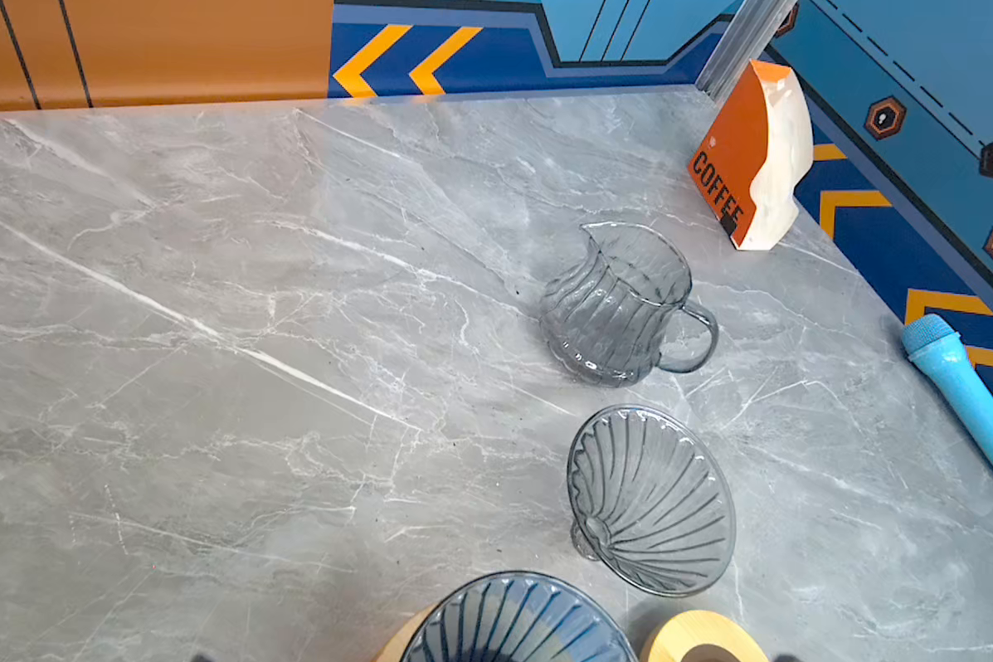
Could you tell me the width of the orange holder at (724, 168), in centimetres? 11.1
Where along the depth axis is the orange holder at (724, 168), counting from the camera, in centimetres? 63.0
